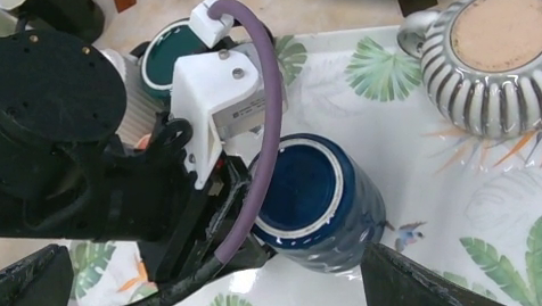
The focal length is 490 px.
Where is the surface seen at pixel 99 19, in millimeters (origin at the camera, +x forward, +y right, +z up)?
(624, -221, 170)

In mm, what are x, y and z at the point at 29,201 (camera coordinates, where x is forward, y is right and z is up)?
(221, -114, -23)

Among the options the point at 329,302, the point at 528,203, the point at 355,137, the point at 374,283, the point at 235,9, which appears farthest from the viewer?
the point at 355,137

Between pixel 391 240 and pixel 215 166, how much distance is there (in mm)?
177

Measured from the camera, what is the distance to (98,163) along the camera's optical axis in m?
0.209

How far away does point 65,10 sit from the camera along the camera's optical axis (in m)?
0.573

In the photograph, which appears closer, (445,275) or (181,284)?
(181,284)

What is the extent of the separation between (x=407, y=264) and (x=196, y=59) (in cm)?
17.0

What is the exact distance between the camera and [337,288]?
1.257 feet

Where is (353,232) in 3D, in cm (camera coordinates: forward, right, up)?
(33.2, 5.4, -5.4)

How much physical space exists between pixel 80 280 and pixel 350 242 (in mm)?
307

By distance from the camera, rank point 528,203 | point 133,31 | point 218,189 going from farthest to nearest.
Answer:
point 133,31, point 528,203, point 218,189

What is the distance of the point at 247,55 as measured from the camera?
10.15 inches

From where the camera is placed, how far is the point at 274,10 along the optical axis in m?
0.520

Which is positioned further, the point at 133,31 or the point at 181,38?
the point at 133,31

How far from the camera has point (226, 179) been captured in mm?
275

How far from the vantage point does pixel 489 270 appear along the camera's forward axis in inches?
13.67

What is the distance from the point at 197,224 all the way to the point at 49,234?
8.1cm

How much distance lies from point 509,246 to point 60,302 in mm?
311

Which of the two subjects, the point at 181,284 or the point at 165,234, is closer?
the point at 181,284

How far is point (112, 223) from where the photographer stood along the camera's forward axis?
10.19 inches

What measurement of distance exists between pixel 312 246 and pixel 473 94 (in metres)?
0.141

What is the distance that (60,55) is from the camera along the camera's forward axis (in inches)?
7.77
